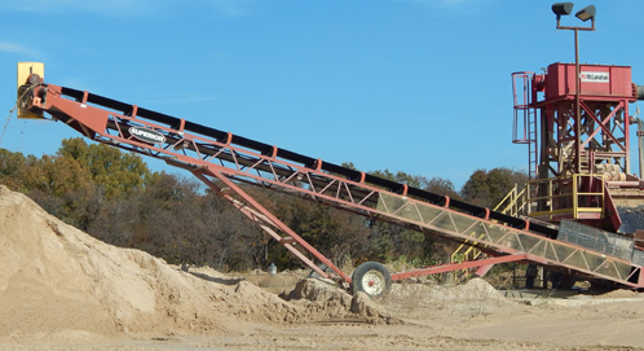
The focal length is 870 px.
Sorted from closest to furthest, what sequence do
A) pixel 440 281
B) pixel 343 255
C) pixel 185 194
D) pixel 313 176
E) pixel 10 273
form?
pixel 10 273 < pixel 313 176 < pixel 440 281 < pixel 343 255 < pixel 185 194

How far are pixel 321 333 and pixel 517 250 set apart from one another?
24.2 ft

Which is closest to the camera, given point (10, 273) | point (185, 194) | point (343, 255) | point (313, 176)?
point (10, 273)

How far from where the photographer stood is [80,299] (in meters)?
17.0

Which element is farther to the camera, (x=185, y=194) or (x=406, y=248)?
(x=185, y=194)

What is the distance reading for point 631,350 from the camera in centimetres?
1443

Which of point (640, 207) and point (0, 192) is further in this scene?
point (640, 207)

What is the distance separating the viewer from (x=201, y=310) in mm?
18407

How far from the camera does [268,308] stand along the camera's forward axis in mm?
19382

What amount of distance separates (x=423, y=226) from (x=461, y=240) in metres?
1.25

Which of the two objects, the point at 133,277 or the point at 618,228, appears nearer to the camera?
the point at 133,277

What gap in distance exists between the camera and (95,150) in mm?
57782

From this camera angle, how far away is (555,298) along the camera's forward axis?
922 inches

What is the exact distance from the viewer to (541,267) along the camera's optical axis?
2546 cm

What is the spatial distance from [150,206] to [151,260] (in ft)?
86.5

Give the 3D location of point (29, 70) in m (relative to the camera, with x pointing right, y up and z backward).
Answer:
(-6.41, 2.29, -18.98)

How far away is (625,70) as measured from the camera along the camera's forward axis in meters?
27.2

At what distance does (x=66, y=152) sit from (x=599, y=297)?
42.5 m

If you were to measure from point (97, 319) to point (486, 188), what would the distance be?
4371cm

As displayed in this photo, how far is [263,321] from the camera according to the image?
1898 cm

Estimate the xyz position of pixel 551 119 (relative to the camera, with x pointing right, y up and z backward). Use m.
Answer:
(7.37, 1.79, -27.94)

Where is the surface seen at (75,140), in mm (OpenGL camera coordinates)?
(-16483, 2336, -58113)

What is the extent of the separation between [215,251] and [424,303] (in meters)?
20.3
